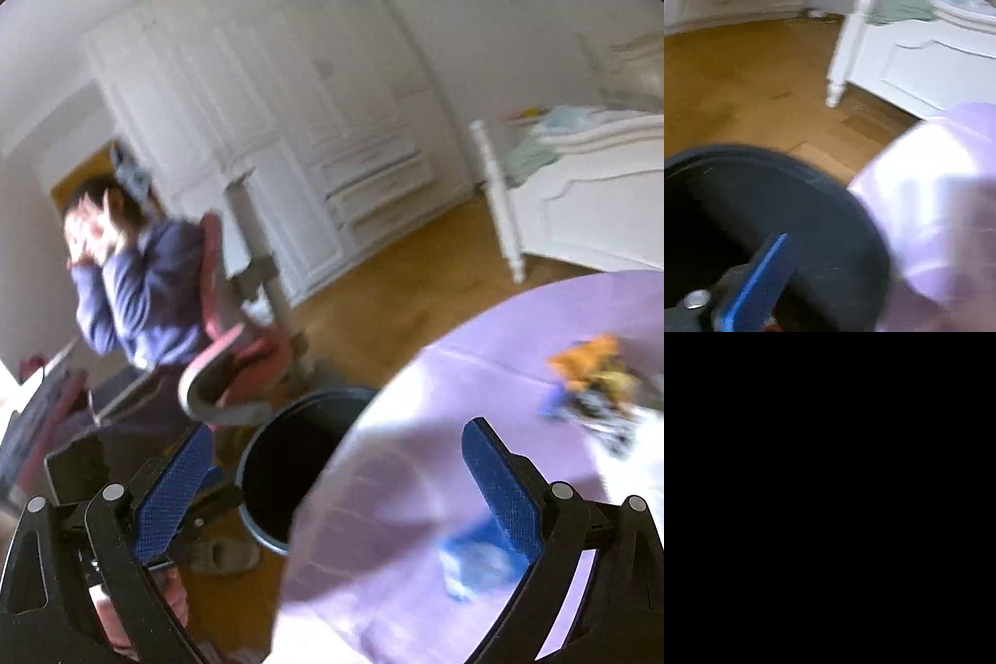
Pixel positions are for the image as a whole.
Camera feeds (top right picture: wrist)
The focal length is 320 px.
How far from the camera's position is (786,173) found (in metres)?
0.40

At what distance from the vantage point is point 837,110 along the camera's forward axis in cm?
147.9

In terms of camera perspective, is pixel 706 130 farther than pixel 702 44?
No

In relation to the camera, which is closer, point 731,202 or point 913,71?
point 731,202

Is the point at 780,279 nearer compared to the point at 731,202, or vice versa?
the point at 780,279

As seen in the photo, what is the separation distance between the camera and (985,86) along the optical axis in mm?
1080

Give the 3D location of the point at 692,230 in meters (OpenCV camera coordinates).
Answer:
(-0.195, 0.089, 0.405)

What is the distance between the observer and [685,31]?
1.77 m

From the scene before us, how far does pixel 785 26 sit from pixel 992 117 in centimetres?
224.7

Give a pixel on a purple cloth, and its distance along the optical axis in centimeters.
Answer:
[965,165], 27.2 centimeters

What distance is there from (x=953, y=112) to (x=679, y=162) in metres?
0.33

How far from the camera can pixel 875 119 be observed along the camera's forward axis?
150.1 centimetres

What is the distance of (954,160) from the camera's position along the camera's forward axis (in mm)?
274

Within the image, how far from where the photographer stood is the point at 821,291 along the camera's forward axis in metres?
0.45

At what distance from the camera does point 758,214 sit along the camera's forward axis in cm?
44.6

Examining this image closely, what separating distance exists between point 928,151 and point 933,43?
1009 millimetres

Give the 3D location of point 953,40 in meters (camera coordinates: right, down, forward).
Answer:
(0.455, -0.483, 1.067)

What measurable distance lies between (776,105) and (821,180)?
1.05 meters
